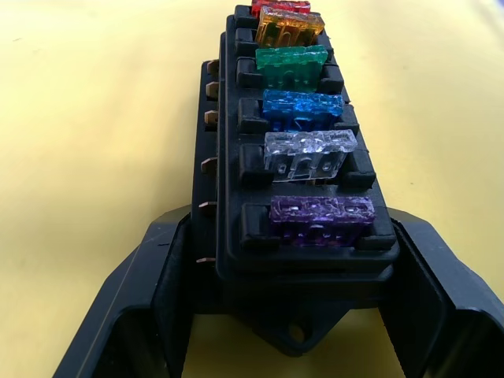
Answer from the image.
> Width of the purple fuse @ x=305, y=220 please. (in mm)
10 mm.
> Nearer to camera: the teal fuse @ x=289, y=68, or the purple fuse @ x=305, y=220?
The purple fuse.
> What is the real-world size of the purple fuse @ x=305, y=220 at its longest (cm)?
2.1 cm.
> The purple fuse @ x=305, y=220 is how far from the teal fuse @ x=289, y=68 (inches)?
2.1 in.
